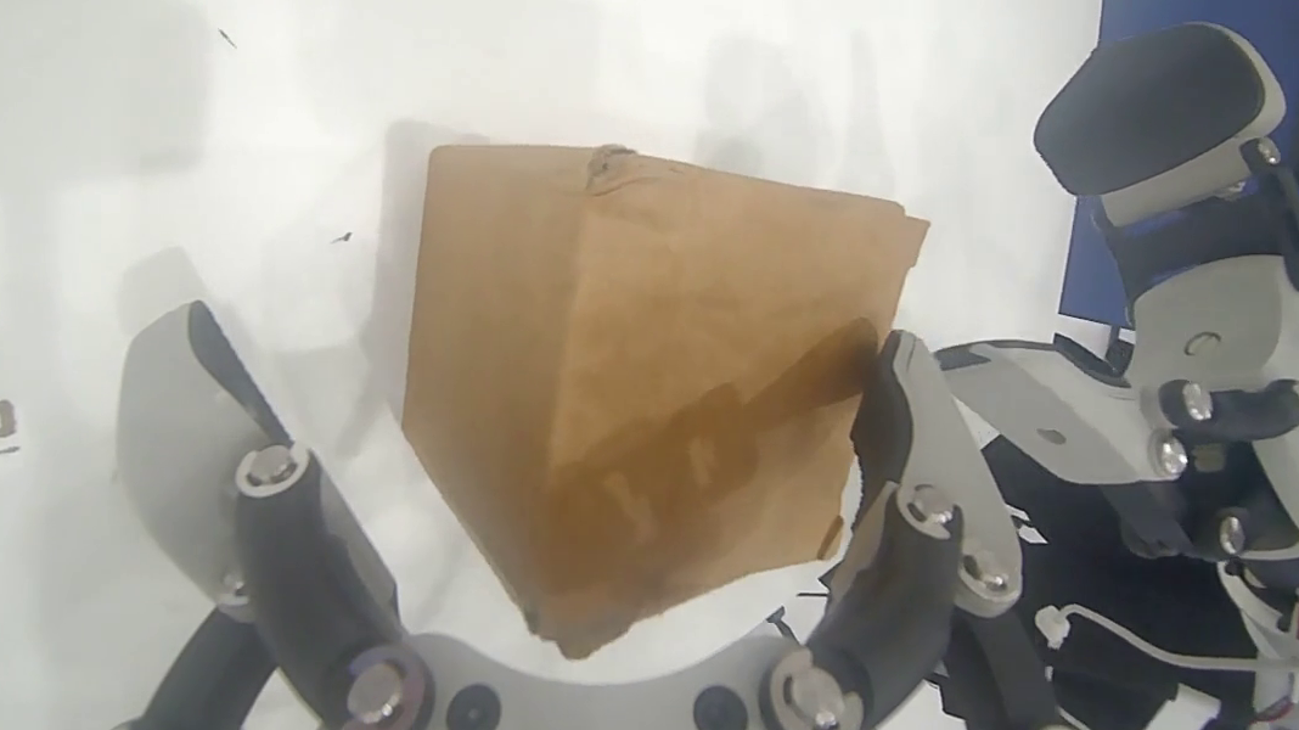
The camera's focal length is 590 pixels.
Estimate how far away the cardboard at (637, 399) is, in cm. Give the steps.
Real size: about 8.6 cm
Opposite edges: (587, 654), (684, 164)
Apparent size = sqrt((684 - 587)^2 + (654 - 164)^2) = 500 px
Depth = focal length * real size / apparent size = 590 * 8.6 / 500 = 10.1 cm
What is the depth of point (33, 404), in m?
0.113
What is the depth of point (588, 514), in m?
0.095
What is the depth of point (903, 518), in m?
0.080
